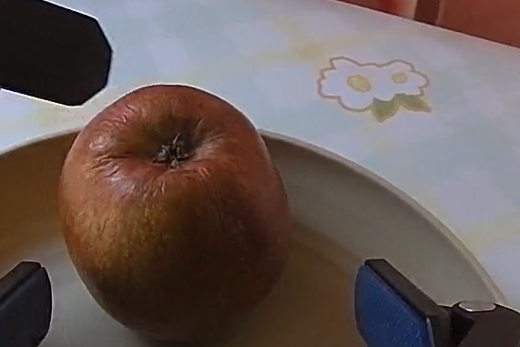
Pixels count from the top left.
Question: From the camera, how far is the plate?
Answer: 7.4 in.

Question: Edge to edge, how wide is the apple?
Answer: 2.2 in.

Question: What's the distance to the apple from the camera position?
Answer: 6.1 in.

